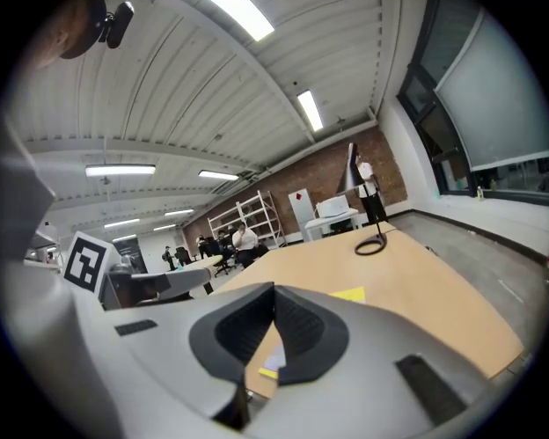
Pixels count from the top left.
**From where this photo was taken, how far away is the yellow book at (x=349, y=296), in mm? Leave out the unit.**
317

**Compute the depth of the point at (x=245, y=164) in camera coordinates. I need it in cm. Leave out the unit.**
362.7

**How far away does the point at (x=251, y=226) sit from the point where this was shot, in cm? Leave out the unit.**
487.3

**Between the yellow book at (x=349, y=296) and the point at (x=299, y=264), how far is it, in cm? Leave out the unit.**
39.3

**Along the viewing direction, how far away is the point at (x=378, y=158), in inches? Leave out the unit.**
109.0

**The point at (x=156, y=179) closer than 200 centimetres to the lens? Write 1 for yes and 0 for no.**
0

